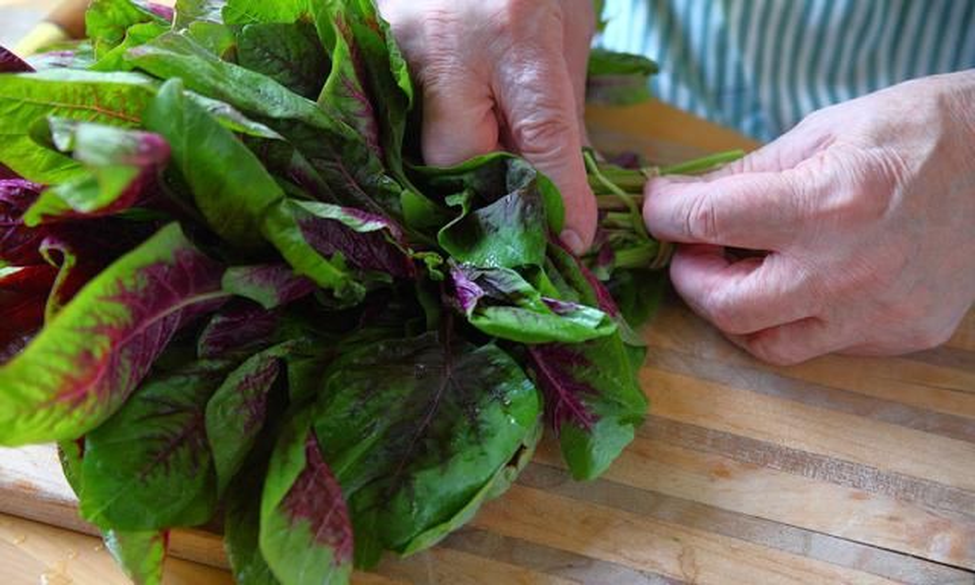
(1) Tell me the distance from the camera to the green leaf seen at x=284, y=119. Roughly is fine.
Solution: 54 centimetres
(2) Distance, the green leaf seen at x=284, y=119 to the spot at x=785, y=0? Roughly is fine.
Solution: 34 centimetres
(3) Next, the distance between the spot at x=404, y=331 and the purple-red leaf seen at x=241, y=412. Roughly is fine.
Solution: 9 centimetres
